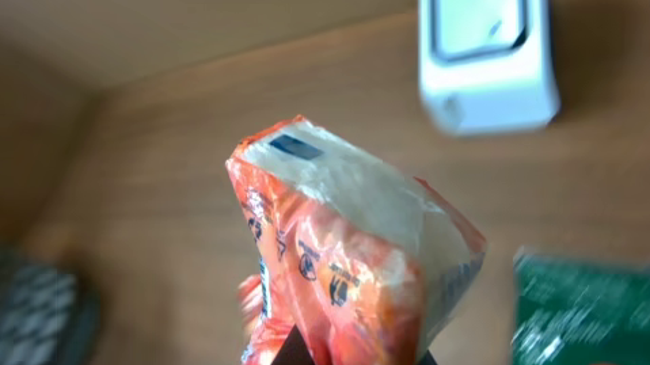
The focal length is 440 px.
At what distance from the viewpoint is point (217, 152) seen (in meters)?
0.562

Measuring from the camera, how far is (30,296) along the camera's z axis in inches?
20.13

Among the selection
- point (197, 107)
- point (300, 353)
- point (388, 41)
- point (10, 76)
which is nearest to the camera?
point (300, 353)

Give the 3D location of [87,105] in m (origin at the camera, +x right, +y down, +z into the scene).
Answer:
(-0.471, -0.155, 0.907)

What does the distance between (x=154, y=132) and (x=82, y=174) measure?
19.4cm

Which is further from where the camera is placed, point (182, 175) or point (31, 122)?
point (31, 122)

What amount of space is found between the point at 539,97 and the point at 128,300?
19.86 inches

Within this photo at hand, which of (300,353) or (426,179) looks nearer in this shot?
(300,353)

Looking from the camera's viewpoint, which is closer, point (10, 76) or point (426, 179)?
point (426, 179)

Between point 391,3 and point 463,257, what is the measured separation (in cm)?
44.2

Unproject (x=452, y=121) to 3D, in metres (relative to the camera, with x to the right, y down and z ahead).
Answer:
(0.102, -0.048, 0.341)

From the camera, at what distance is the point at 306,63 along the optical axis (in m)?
0.526

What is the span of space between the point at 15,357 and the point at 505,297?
20.21 inches

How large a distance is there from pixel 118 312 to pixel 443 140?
1.437 feet

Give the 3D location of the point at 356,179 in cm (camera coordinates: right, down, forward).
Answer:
(0.6, -0.1, 8.1)

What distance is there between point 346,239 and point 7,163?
94.2 cm

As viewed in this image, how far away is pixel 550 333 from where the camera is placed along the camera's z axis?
25.0 centimetres

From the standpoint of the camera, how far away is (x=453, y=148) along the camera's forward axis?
355 mm

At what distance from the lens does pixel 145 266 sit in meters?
0.555

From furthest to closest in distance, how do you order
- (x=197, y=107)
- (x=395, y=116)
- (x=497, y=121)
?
(x=197, y=107) > (x=395, y=116) > (x=497, y=121)

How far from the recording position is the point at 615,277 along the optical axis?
0.247 metres

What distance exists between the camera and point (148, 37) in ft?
2.193

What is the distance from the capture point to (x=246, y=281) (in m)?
0.433
